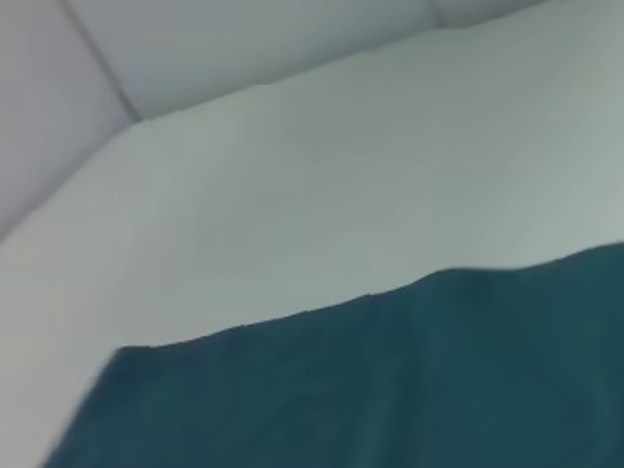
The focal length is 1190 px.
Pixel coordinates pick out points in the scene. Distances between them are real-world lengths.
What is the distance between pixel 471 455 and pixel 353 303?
0.179m

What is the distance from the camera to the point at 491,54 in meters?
0.902

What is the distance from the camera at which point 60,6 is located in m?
1.187

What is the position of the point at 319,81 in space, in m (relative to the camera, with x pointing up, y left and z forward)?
(0.135, -0.007, 1.057)

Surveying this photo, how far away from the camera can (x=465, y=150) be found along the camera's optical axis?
0.769 meters

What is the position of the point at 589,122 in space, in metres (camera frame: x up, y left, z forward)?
(0.067, -0.168, 0.711)

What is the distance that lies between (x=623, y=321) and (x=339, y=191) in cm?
32.7

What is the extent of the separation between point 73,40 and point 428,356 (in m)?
0.726

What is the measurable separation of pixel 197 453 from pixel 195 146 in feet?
1.640

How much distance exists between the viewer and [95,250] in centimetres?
96.4

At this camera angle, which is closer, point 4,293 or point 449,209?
point 449,209

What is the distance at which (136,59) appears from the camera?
1.193 meters

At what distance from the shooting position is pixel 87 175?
1162 millimetres

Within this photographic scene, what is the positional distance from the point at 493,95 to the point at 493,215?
17.9cm

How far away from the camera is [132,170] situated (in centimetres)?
110.0

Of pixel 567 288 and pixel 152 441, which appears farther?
pixel 152 441

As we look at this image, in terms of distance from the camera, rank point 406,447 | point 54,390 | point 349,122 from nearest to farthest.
point 406,447 < point 54,390 < point 349,122

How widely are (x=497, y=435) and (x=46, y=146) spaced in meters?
0.764

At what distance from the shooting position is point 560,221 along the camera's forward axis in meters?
0.627

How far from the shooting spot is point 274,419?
60.3 cm

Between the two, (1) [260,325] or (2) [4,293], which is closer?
(1) [260,325]

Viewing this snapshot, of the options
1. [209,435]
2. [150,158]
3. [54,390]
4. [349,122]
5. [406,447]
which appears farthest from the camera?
[150,158]

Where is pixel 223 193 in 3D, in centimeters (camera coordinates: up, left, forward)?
(3.1, 6.8, 93.1)
